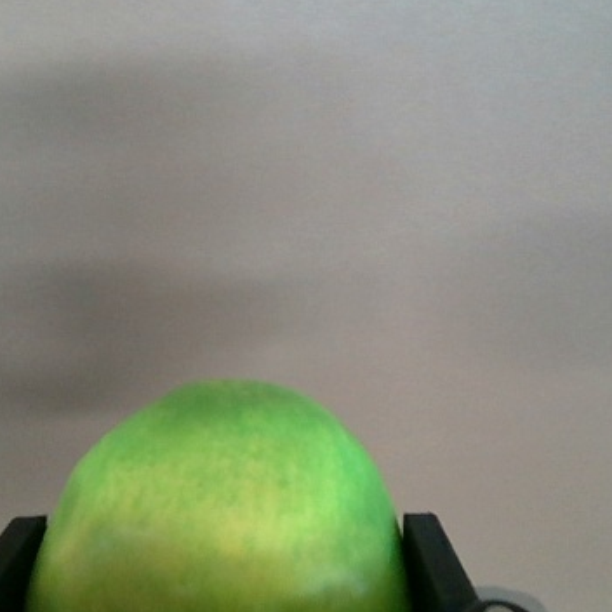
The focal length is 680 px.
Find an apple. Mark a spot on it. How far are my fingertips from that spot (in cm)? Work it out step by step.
Where the fingertips would meet: at (225, 532), depth ≈ 16.4 cm
Apple: at (221, 550), depth ≈ 11.7 cm
Ahead = object depth − fingertip depth = 11.7 − 16.4 = -4.7 cm
Right of the fingertips ≈ 0.2 cm
Down from the fingertips ≈ -1.4 cm
Straight-line distance = √(ahead² + right² + down²) = √((-4.7)² + 0.2² + (-1.4)²) = 4.9 cm
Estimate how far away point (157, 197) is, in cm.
31.7
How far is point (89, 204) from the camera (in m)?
0.318
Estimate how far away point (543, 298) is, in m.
0.340
